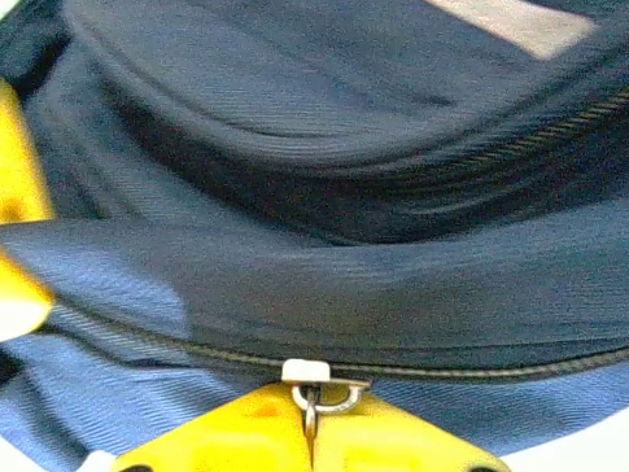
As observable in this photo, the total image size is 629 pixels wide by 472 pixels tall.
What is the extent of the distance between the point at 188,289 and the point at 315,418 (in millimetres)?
29

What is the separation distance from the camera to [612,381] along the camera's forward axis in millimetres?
96

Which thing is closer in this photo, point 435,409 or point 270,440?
point 270,440

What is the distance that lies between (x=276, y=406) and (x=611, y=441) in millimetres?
141

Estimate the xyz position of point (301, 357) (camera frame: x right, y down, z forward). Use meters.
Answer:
(-0.002, 0.021, 0.086)

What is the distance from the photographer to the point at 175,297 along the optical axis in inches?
3.30

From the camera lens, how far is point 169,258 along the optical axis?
0.083 m

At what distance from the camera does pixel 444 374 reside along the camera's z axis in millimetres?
86

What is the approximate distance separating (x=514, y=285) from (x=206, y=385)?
58 mm

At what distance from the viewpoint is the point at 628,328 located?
8.8cm

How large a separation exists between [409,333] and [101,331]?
54 millimetres

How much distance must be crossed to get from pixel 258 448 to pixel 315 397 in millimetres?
15

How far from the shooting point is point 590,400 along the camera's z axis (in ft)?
0.322

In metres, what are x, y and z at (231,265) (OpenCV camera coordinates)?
(-0.013, 0.005, 0.082)

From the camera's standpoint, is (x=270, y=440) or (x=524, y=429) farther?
(x=524, y=429)

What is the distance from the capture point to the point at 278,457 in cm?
6.8

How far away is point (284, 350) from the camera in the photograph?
8.6cm

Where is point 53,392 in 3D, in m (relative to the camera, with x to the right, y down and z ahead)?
(-0.063, 0.038, 0.121)

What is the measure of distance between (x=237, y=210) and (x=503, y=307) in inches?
2.80

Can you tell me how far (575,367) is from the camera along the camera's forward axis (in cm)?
8.8
